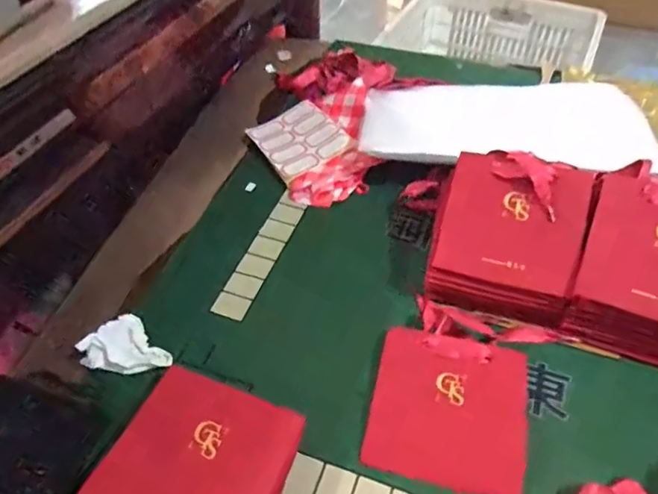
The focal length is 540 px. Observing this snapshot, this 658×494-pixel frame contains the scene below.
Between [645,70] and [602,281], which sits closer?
[602,281]

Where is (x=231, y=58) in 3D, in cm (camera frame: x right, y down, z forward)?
(-13.6, -26.2, 75.5)

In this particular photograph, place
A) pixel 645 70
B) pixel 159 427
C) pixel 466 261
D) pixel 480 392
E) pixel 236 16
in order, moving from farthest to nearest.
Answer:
pixel 645 70 > pixel 236 16 > pixel 466 261 > pixel 480 392 > pixel 159 427

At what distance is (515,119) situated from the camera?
0.76 m

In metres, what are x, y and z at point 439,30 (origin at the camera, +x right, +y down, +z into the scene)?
(0.296, -0.582, 1.460)

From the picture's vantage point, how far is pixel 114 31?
0.54 metres

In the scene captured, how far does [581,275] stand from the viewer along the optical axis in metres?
0.53

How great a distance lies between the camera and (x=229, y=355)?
0.55m

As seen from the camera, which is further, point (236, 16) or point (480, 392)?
point (236, 16)

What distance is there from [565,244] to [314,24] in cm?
67.6

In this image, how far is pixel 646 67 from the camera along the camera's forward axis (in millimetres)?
2142

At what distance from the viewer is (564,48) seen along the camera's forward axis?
138.5 cm

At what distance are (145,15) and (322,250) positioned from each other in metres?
0.32

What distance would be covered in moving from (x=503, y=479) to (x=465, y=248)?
223 millimetres

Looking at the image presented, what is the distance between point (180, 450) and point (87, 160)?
0.30 m

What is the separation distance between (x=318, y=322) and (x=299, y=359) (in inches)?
2.00

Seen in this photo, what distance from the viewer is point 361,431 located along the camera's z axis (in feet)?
1.66

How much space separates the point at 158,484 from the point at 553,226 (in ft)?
1.45

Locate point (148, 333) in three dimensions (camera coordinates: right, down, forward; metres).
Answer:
(-0.188, 0.090, 0.564)

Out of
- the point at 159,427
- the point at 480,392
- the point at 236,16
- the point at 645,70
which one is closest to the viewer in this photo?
the point at 159,427

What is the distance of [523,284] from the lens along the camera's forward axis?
547 millimetres

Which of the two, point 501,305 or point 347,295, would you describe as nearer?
point 501,305

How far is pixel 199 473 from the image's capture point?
17.66 inches
